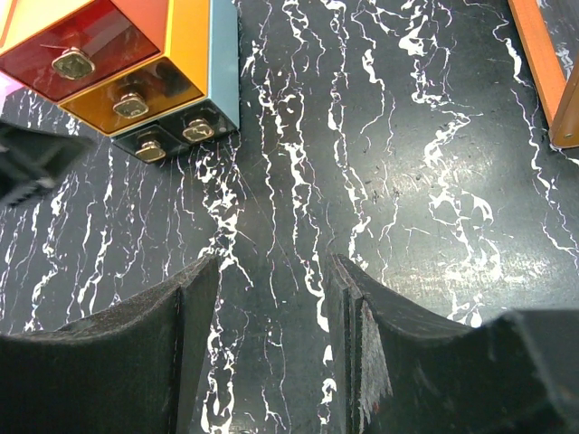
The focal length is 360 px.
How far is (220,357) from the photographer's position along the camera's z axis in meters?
0.390

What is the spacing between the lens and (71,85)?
0.374 metres

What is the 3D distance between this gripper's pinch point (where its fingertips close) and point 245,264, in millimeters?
270

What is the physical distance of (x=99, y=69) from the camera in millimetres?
357

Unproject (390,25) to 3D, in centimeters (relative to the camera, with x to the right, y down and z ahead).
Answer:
(12.4, -24.1, 43.7)

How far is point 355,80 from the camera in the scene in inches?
17.00

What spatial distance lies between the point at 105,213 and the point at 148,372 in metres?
0.543

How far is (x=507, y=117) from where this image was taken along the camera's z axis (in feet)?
1.129

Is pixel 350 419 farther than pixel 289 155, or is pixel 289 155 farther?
pixel 289 155

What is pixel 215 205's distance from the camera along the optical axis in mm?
460

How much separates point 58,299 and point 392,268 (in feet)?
1.598

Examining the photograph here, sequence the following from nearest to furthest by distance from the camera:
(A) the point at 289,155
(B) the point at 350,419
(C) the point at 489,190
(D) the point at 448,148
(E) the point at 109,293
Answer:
1. (B) the point at 350,419
2. (C) the point at 489,190
3. (D) the point at 448,148
4. (A) the point at 289,155
5. (E) the point at 109,293

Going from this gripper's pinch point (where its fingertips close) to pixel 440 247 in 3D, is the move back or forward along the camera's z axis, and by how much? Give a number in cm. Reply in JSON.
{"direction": "forward", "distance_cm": 18.4}

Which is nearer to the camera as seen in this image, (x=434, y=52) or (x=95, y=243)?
(x=434, y=52)

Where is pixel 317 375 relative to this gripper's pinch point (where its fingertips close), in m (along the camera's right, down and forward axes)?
(0.035, 0.133, 0.193)

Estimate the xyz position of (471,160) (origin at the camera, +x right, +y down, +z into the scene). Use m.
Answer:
(0.178, -0.059, 0.346)

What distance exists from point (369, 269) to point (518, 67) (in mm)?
254

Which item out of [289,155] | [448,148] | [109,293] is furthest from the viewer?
[109,293]

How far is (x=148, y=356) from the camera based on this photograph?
6.9 centimetres

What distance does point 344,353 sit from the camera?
0.101 metres

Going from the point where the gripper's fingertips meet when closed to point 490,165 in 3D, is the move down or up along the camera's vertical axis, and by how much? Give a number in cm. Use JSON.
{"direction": "up", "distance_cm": 6.9}

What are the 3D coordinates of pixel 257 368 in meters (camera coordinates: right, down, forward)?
(-0.034, 0.154, 0.369)

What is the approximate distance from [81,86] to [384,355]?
0.429 meters

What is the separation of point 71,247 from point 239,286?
32.0 cm

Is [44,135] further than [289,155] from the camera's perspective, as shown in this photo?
No

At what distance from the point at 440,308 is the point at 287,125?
279mm

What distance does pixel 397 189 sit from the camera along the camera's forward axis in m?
0.367
